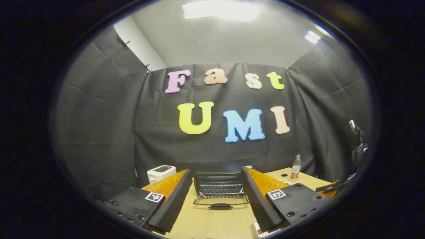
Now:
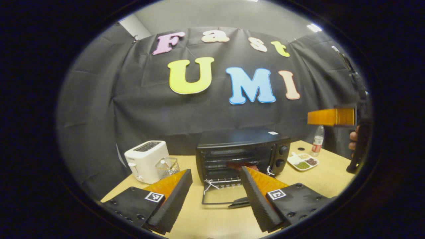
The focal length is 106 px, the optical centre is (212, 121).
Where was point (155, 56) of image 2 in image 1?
[167, 94]
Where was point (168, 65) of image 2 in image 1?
[178, 107]
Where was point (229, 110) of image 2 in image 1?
[225, 147]
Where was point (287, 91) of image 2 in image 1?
[276, 127]
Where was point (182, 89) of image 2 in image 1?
[188, 130]
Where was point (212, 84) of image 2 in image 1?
[212, 126]
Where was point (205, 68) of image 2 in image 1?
[206, 112]
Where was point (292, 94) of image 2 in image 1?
[281, 129]
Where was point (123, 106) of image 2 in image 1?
[142, 136]
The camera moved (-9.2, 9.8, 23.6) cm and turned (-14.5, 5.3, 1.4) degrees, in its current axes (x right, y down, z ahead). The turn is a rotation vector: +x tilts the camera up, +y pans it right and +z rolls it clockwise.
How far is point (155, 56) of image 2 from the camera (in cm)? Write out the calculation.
Match in image 1: (167, 94)
Lens distortion: too large to triangulate
Estimated depth ≈ 65.9 cm
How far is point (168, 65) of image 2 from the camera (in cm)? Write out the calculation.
Match in image 1: (178, 107)
Lens distortion: too large to triangulate
Estimated depth ≈ 66.3 cm
